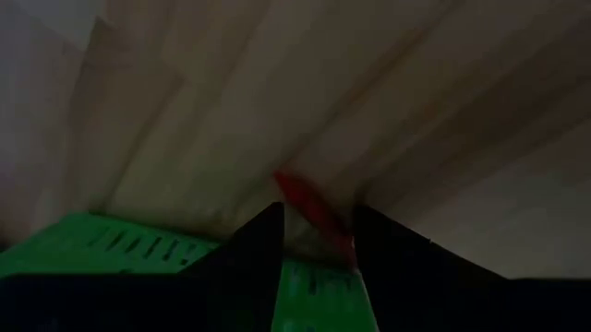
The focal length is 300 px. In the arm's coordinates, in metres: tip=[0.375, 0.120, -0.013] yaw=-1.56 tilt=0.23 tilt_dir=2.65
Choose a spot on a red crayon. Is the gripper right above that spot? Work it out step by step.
Red crayon: at (309, 208)
Spot straight below the gripper: (325, 220)
Gap right in the image ~ -0.006 m
Gap up in the image ~ 0.009 m
Image right, in the arm's axes = (cos(yaw), sin(yaw)) = (cos(-1.56), sin(-1.56)) = (0.011, -1.000)
Image up, in the arm's axes = (-sin(yaw), cos(yaw)) = (1.000, 0.011)
Move = gap right * image right + gap up * image up = -0.006 * (0.011, -1.000) + 0.009 * (1.000, 0.011) = (0.009, 0.006) m
New position = tip + move = (0.375, 0.120) + (0.009, 0.006) = (0.384, 0.126) m
Length of the move = sqrt(0.009**2 + 0.006**2) = 0.011 m
Lined up (within 0.02 m)? 0.011 < 0.02, so yes
